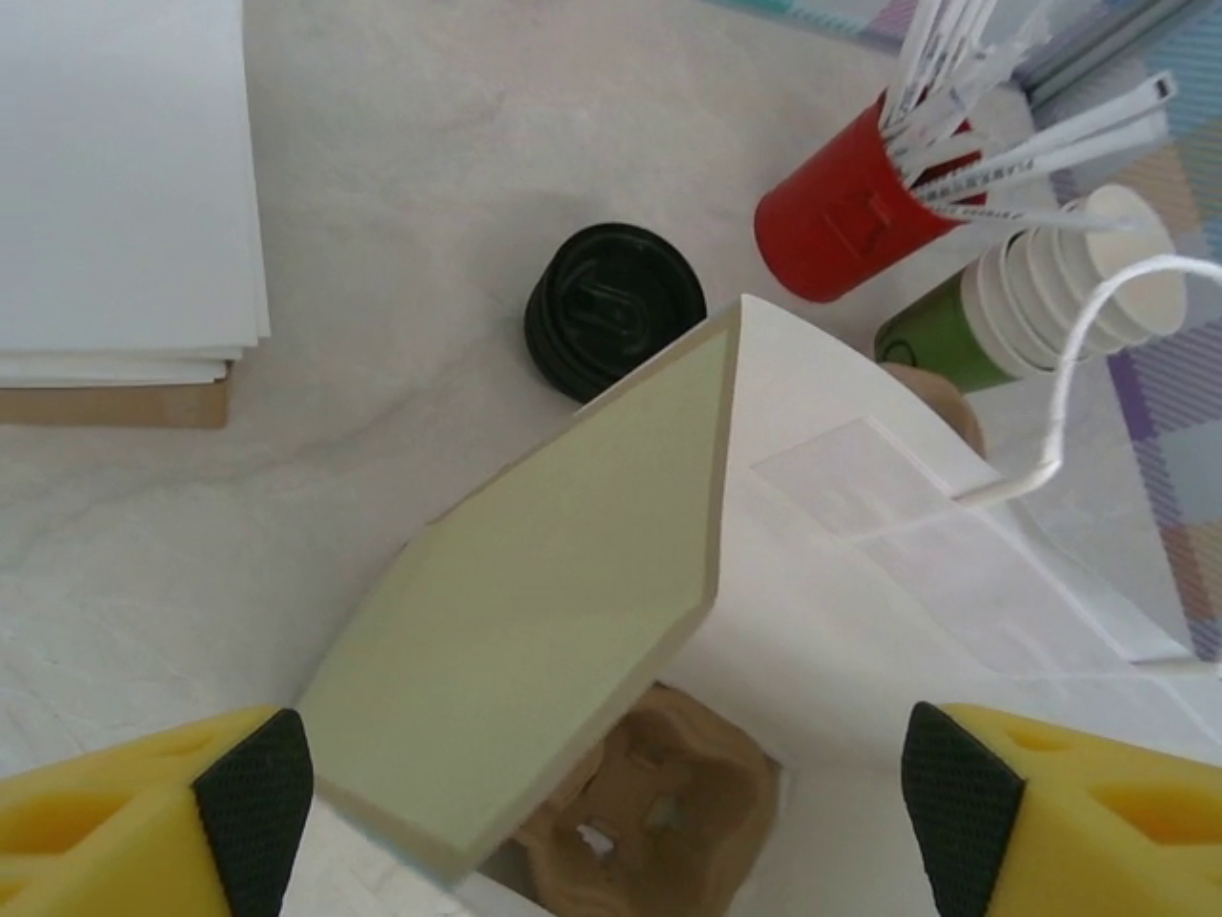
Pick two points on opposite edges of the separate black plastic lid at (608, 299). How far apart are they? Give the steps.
Actual size ~ 9.6 cm
Opposite edges: (531, 354), (677, 250)
Size in the image = sqrt((677 - 531)**2 + (354 - 250)**2) = 179 px
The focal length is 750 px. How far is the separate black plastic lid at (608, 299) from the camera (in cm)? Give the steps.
Distance = focal length * actual size / size in the image = 750 * 9.6 / 179 = 40.2 cm
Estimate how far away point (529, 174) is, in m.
0.450
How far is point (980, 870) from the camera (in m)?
0.077
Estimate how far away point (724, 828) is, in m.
0.353
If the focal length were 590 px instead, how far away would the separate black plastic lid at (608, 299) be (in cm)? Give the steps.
Distance = focal length * actual size / size in the image = 590 * 9.6 / 179 = 31.6 cm
